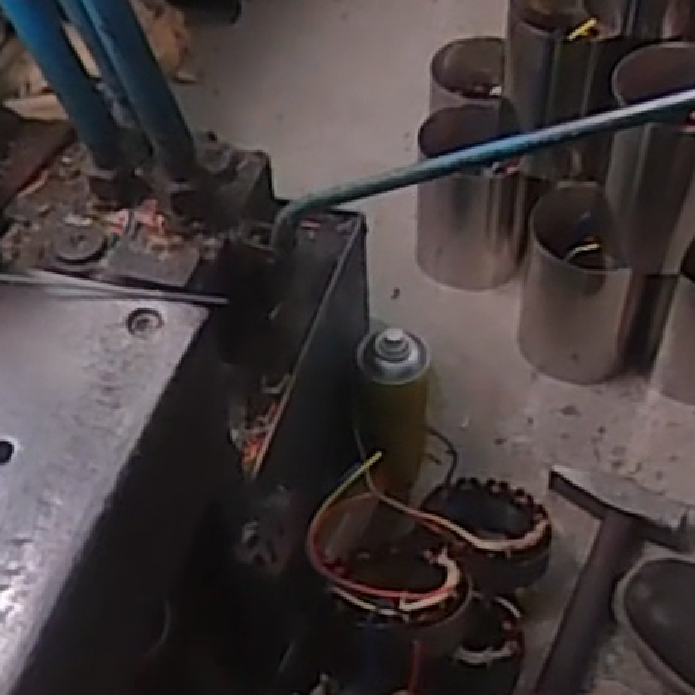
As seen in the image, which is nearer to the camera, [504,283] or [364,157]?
[504,283]

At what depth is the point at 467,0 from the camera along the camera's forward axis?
63.58 inches

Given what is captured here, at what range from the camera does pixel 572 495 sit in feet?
3.361

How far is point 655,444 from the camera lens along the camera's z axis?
1.067 m

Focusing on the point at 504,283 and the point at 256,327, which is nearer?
the point at 256,327

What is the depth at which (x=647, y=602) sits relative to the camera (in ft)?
3.037

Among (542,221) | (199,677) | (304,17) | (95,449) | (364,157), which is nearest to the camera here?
(95,449)

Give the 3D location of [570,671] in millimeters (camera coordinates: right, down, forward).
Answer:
(185, 268, 924)

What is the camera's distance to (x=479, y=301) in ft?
3.932

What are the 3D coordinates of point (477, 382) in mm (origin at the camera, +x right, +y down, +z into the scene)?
(130, 35, 1118)

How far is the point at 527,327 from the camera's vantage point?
1130 mm

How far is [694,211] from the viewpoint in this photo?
96.6 centimetres

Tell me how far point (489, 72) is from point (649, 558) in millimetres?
621

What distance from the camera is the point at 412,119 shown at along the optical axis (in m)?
1.435

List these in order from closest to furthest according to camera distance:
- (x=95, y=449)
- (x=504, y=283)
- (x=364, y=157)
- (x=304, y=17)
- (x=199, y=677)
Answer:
(x=95, y=449)
(x=199, y=677)
(x=504, y=283)
(x=364, y=157)
(x=304, y=17)

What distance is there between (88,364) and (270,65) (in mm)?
1003

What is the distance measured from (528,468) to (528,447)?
2.4cm

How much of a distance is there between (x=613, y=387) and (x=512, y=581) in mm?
284

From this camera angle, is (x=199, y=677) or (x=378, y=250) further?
(x=378, y=250)

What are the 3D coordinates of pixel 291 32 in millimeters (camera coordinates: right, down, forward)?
(-78, -438, 1568)

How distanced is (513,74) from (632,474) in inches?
16.58

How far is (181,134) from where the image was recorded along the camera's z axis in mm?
729

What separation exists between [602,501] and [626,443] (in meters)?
0.087
